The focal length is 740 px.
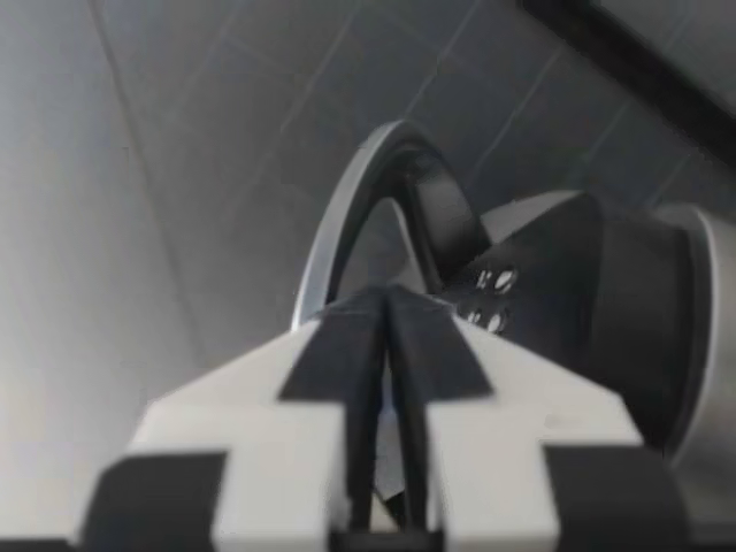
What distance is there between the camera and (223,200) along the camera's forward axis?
0.391m

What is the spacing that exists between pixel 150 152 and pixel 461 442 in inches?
14.13

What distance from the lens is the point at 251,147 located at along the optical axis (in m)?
0.385

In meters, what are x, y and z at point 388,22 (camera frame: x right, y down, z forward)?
(-0.001, -0.129, 0.378)

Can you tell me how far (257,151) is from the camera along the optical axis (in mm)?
385

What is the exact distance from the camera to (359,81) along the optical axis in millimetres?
382

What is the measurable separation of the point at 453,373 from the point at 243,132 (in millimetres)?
328

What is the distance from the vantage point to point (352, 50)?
37.9cm

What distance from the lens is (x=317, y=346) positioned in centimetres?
8.8

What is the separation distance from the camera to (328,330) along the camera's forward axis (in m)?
0.094

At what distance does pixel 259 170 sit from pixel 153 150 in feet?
0.186

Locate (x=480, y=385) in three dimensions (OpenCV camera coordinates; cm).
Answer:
(0.9, 1.2, 7.4)

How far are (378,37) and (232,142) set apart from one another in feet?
0.307

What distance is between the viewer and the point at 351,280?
1.302 feet

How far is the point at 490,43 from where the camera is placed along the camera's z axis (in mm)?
383

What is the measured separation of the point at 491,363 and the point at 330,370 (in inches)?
0.69

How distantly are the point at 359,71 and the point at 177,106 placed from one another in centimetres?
9.6

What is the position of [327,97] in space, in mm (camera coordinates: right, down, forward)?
(-33, -91, 382)
